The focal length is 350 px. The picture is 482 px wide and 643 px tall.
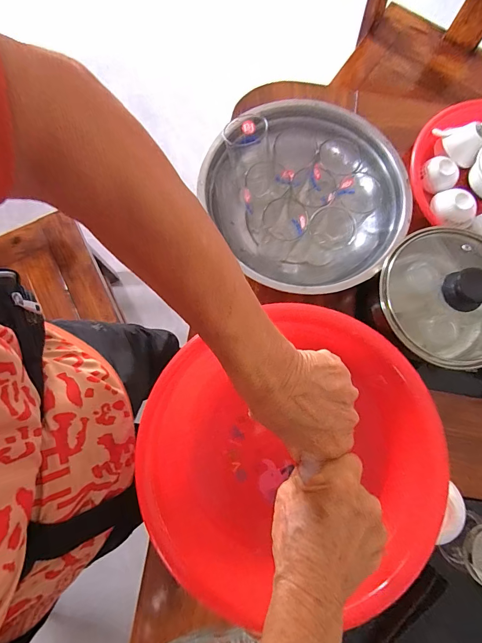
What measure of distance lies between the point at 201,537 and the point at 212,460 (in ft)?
0.26

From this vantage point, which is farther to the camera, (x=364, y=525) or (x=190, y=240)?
(x=364, y=525)

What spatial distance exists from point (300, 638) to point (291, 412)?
0.402ft

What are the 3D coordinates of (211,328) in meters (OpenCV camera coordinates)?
(-0.018, 0.004, 0.207)

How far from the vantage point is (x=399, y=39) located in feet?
3.35

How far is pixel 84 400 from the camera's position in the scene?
0.34 meters

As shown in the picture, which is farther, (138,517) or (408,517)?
(138,517)

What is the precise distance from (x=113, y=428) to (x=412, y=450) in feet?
1.03

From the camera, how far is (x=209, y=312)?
0.659 ft

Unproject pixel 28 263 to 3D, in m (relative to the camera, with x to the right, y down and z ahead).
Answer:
(-0.497, -0.136, 0.808)

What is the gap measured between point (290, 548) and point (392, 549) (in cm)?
18.3

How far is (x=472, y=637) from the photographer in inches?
15.50

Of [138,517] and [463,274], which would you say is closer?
[463,274]

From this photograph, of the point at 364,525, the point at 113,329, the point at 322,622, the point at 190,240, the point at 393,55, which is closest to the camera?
the point at 190,240

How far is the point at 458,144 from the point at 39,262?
2.814 ft

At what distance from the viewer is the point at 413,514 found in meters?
0.35

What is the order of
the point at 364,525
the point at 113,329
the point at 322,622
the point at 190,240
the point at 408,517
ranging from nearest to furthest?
the point at 190,240 < the point at 322,622 < the point at 364,525 < the point at 408,517 < the point at 113,329

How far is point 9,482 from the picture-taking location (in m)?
0.24

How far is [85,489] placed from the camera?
1.035ft

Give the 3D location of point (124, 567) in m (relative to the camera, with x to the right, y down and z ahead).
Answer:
(-0.360, 0.762, 1.070)

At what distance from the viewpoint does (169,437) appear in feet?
1.20

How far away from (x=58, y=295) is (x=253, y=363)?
0.73m

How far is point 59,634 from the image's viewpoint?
1005 mm
